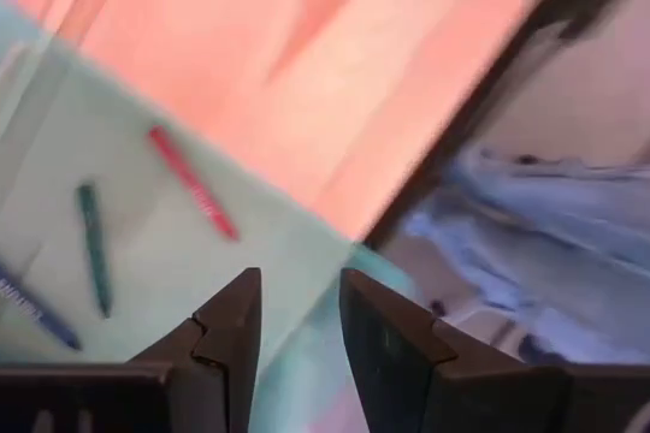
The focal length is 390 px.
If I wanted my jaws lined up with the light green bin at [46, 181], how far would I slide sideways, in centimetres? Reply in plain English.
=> Laterally, the light green bin at [46, 181] lies away from the gripper tips by 13.8 centimetres to the left.
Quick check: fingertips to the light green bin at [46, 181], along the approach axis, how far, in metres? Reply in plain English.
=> The axial distance from the jaws to the light green bin at [46, 181] is 0.117 metres.
